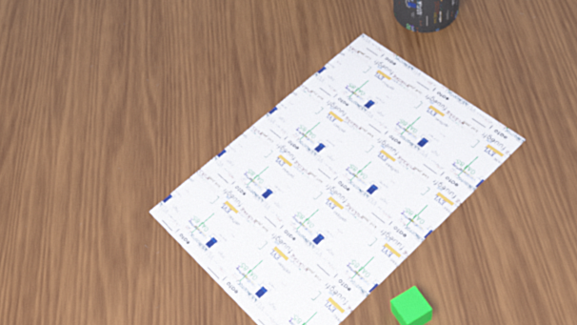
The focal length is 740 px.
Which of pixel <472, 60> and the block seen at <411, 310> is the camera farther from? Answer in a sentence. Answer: The farther one is pixel <472, 60>.
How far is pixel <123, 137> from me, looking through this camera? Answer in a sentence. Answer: The depth is 0.765 metres.
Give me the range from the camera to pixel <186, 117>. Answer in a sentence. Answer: I'd say 0.767 metres.
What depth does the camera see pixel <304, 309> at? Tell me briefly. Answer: Looks like 0.634 metres.
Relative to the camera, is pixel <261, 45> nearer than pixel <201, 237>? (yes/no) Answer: no
